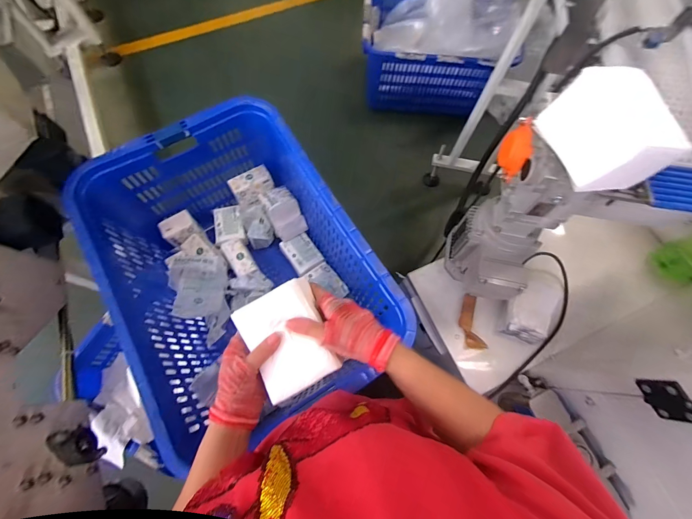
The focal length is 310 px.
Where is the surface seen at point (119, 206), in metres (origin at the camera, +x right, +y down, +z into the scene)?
(-0.571, -0.134, 0.774)

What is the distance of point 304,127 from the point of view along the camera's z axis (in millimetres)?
2149

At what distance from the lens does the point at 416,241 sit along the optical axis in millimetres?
1401

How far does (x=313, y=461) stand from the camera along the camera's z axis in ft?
0.874

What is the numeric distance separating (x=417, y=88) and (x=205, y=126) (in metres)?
1.182

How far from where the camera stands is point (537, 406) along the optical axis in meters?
0.605

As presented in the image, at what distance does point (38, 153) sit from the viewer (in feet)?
2.117

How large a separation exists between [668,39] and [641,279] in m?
0.549

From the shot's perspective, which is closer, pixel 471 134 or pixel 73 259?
pixel 73 259

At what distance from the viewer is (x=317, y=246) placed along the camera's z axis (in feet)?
3.216

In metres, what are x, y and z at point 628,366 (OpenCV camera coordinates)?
(0.509, 0.192, 0.554)

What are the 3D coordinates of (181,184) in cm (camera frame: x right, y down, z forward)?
(-45.5, -20.7, 85.0)

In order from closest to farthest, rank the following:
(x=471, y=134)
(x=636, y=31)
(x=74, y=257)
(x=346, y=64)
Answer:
(x=636, y=31) → (x=74, y=257) → (x=471, y=134) → (x=346, y=64)

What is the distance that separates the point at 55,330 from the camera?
0.661 m

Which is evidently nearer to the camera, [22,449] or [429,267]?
[22,449]

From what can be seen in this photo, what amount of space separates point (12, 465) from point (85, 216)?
49.2cm

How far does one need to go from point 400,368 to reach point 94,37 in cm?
228.6

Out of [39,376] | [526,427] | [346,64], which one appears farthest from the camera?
[346,64]

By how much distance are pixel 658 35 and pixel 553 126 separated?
261 mm

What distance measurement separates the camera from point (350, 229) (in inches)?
25.88

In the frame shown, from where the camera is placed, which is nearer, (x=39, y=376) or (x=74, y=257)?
(x=39, y=376)

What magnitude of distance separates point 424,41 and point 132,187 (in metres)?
1.543

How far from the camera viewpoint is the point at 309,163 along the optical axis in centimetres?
69.5
